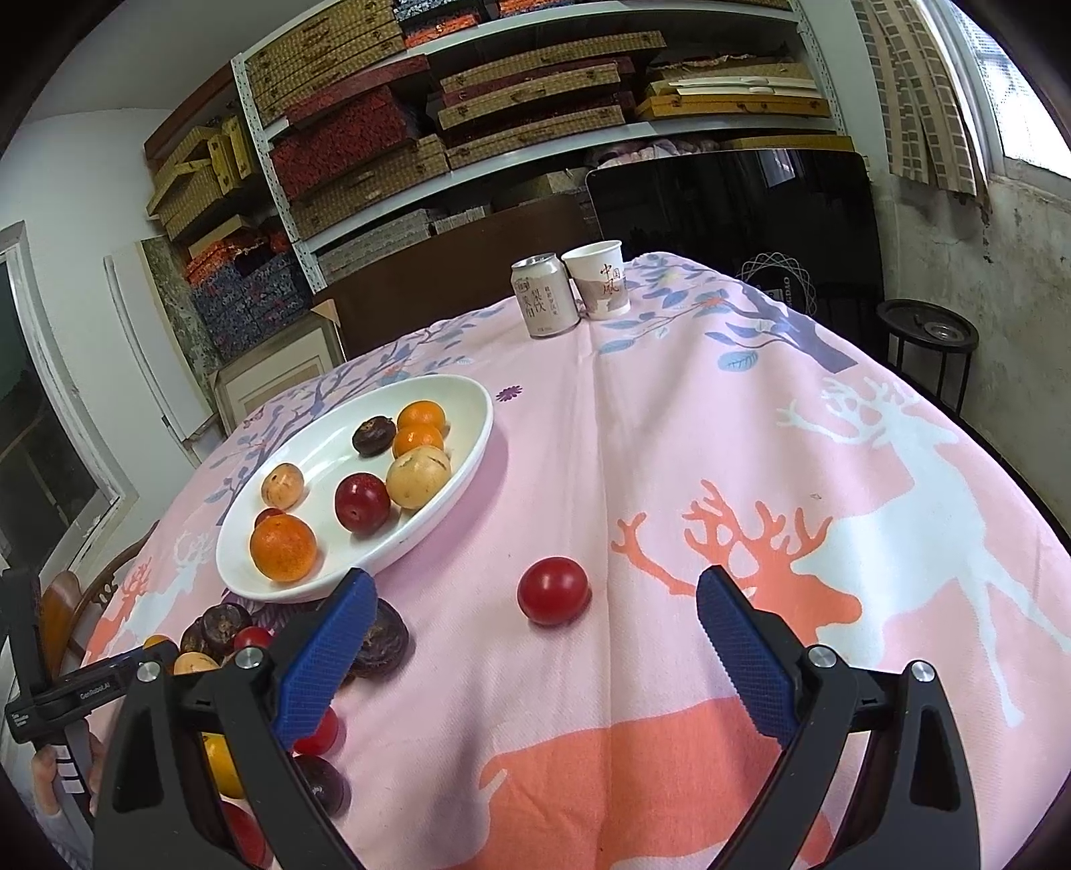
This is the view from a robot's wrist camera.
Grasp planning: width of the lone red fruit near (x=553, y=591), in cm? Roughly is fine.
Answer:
3 centimetres
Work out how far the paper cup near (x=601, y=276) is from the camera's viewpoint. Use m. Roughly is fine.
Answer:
Around 0.43 metres.
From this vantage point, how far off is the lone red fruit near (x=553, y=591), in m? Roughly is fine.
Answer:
It's roughly 0.16 metres from the lens.
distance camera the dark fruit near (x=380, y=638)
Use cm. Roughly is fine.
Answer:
Roughly 17 centimetres from the viewpoint.
